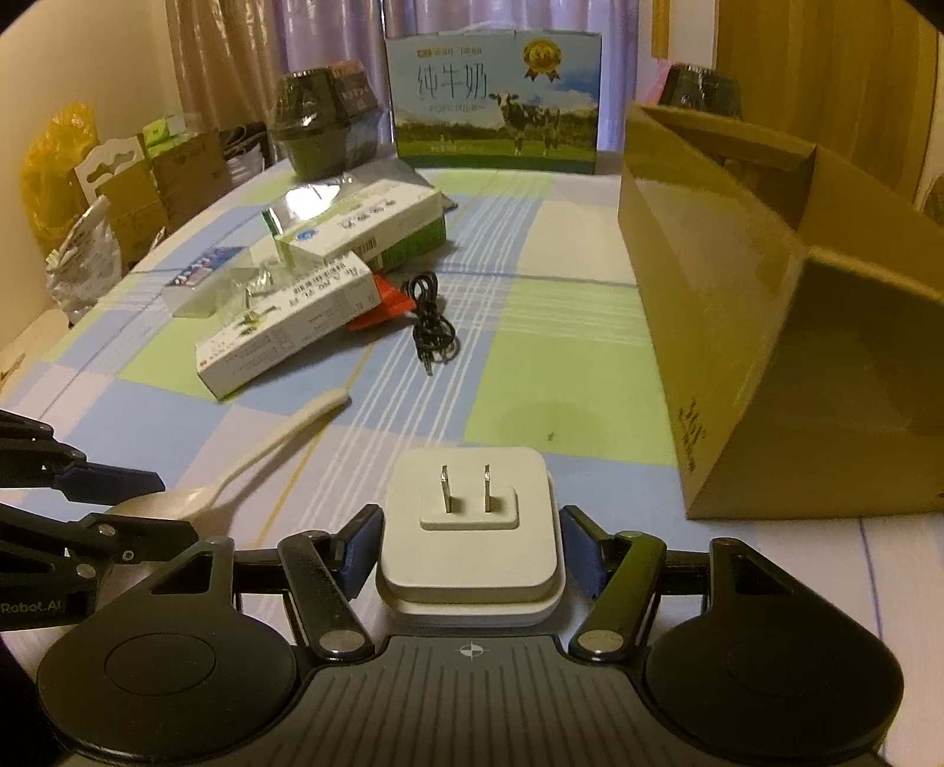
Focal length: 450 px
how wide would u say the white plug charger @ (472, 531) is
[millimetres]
50 mm
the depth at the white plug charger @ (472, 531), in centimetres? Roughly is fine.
12 cm
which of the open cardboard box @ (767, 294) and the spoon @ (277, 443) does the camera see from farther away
The spoon
